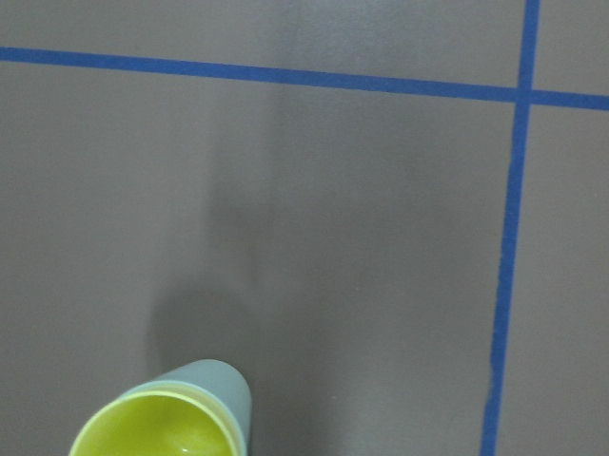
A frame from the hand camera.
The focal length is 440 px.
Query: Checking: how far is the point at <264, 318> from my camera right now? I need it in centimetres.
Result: 29.8 centimetres.
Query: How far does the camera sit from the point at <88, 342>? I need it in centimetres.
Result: Looks like 30.0 centimetres.
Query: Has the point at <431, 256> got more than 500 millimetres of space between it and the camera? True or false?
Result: False.
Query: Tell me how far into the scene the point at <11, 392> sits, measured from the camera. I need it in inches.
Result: Close to 11.8 inches.
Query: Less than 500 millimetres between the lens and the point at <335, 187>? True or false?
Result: True.
